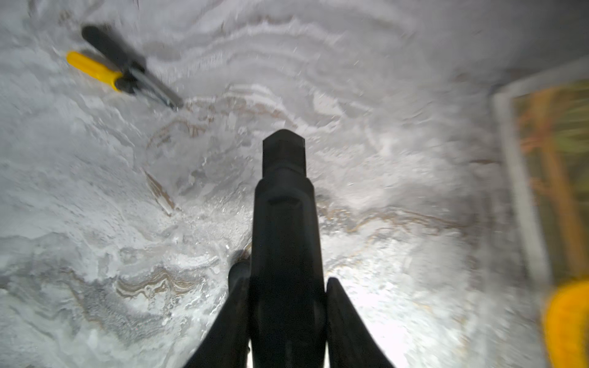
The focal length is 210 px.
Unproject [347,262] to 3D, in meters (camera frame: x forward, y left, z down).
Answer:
(0.186, -0.051, 0.074)

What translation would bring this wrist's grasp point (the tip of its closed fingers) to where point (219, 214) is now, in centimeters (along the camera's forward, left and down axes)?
(10.4, 6.9, -1.4)

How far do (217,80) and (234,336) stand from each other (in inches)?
8.52

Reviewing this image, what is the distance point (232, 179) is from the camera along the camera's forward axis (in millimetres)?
203

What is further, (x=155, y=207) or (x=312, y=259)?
(x=155, y=207)

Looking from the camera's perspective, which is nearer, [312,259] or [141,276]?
[312,259]

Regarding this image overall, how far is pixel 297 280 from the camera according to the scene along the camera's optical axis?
0.080 m

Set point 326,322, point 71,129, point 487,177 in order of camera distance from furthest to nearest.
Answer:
1. point 71,129
2. point 487,177
3. point 326,322

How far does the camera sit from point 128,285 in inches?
7.74

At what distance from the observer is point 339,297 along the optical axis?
0.256 ft

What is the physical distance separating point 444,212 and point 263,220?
0.590ft

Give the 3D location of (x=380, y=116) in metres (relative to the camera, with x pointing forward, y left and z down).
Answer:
(0.202, -0.088, -0.054)

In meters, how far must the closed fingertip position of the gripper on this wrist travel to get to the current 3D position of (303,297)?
0.019

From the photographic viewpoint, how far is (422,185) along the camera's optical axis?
191 millimetres

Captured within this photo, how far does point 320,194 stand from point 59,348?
0.918 ft

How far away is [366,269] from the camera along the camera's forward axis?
18.4 cm

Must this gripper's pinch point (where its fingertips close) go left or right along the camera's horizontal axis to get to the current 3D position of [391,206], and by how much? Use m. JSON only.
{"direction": "right", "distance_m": 0.093}

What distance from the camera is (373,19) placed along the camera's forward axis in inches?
8.47

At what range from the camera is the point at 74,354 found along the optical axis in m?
0.192

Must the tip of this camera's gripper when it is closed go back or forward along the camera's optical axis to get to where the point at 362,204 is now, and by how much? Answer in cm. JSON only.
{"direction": "forward", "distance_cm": 9.7}

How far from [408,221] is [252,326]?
0.536 feet

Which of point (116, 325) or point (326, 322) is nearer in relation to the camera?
point (326, 322)

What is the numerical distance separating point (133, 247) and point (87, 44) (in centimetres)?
22.3

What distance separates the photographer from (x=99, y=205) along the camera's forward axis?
20.9 centimetres

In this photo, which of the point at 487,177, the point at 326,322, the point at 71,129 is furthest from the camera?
the point at 71,129

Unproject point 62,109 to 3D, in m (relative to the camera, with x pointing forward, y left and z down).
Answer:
(0.225, 0.251, -0.067)

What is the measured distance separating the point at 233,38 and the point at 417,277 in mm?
286
